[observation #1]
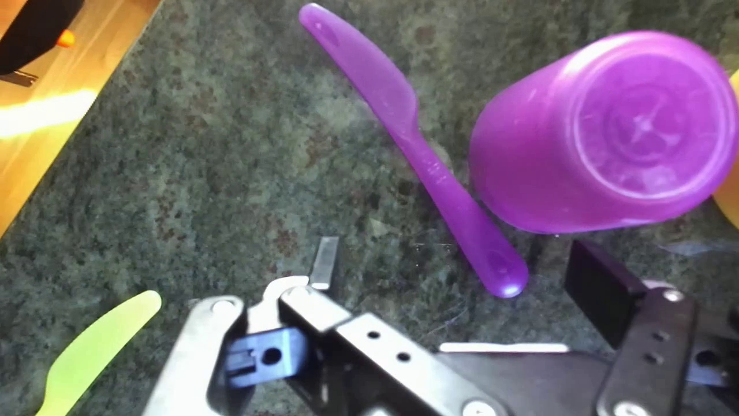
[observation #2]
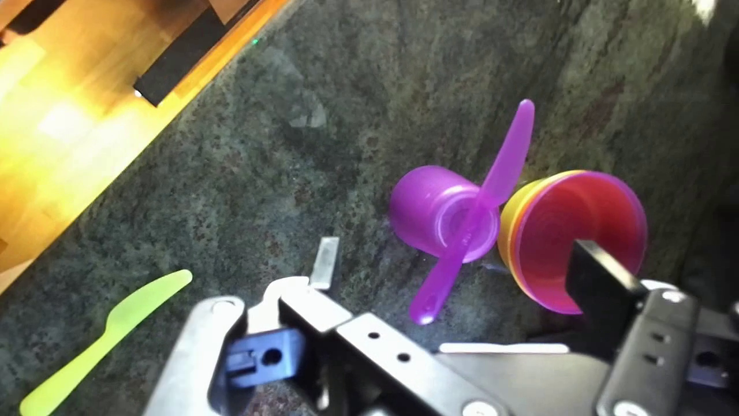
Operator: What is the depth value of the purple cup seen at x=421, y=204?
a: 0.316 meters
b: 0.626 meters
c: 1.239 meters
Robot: a
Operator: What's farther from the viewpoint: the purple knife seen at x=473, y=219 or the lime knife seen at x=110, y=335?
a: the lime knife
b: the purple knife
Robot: a
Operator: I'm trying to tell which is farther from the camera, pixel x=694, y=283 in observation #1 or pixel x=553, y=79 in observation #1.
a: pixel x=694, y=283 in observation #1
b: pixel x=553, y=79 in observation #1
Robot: a
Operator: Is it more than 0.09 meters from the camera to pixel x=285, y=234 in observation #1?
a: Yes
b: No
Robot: a
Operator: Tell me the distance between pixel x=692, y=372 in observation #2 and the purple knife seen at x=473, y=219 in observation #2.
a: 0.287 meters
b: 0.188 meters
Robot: b
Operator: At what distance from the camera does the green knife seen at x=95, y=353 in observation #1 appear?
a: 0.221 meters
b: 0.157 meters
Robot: a
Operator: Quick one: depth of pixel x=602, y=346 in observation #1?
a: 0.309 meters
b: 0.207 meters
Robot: b
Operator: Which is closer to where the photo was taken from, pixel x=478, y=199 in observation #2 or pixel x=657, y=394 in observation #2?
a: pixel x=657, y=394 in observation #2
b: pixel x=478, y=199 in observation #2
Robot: a
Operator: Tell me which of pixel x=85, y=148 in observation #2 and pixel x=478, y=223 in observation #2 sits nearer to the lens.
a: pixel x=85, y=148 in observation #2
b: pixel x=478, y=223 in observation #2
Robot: b
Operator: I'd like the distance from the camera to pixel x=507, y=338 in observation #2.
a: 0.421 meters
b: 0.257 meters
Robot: a
